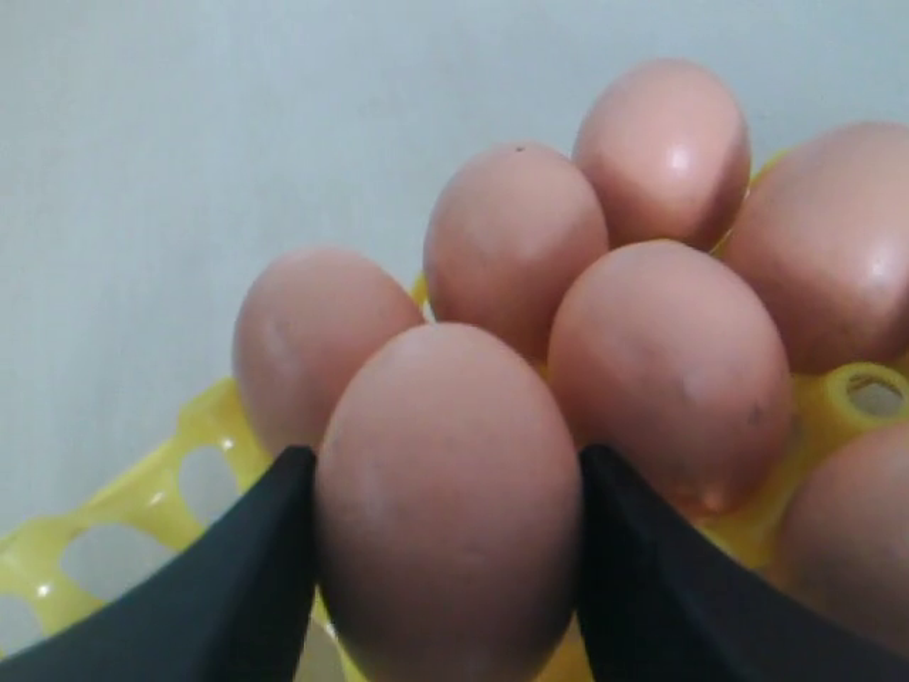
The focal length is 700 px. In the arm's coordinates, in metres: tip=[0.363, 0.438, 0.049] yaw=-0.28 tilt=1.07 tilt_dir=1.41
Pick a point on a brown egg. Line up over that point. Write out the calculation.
Brown egg: at (449, 472)
Going straight down, the gripper lands at: (449, 499)
Gap right in the image ≈ 0.006 m
Gap up in the image ≈ -0.009 m, ignoring height (the point only appears above the landing spot because of the viewpoint)
Image right, in the arm's axes = (cos(yaw), sin(yaw)) = (cos(-0.28), sin(-0.28)) = (0.961, -0.276)
Image up, in the arm's axes = (-sin(yaw), cos(yaw)) = (0.276, 0.961)
Move = gap right · image right + gap up · image up = 0.006 · (0.961, -0.276) + (-0.009) · (0.276, 0.961) = (0.003, -0.010) m
Goal = tip + move = (0.363, 0.438) + (0.003, -0.010) = (0.366, 0.428) m
Distance to move = √(0.003² + (-0.010)²) = 0.010 m
Lined up to begin with (within 0.02 m)? 0.010 < 0.02, so yes
